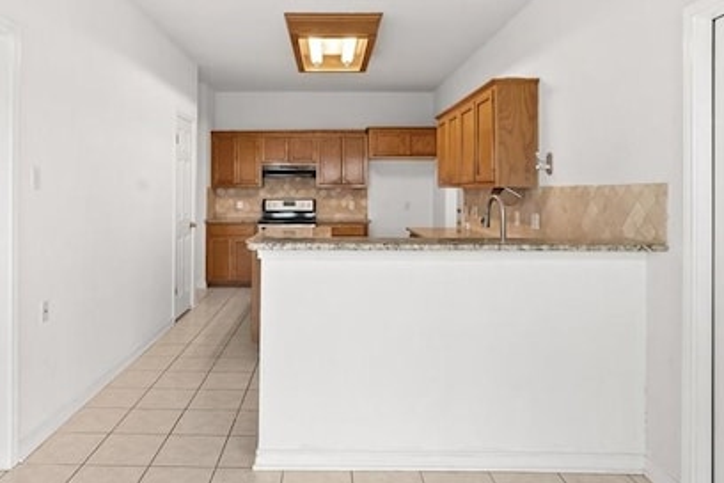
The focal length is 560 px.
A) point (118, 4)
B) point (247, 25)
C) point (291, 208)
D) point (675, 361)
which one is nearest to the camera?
point (675, 361)

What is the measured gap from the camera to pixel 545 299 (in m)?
2.72

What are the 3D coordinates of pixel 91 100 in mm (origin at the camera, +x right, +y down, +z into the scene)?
(-1670, -869, 3249)

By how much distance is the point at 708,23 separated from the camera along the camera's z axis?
2284 millimetres

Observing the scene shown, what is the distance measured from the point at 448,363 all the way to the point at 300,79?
15.8 ft

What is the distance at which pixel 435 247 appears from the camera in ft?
8.56

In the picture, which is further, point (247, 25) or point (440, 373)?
point (247, 25)

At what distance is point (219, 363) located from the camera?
4.17m

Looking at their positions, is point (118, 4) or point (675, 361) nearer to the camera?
point (675, 361)

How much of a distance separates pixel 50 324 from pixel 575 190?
306cm

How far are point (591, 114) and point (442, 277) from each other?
4.47 ft

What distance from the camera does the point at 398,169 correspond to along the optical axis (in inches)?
302

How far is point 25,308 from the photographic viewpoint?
2599mm

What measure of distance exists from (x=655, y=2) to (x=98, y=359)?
3623 millimetres

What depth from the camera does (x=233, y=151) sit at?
723 cm

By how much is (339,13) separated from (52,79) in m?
2.15

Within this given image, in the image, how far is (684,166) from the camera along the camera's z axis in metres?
2.39

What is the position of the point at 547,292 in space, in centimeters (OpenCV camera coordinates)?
(85, 23, 272)

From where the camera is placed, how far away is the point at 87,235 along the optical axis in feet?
10.7

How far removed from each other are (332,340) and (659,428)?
149 cm

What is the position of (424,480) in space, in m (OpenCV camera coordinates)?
(0.27, 1.06, 2.64)

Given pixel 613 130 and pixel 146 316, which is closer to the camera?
pixel 613 130

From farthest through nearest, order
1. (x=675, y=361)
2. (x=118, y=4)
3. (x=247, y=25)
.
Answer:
(x=247, y=25), (x=118, y=4), (x=675, y=361)
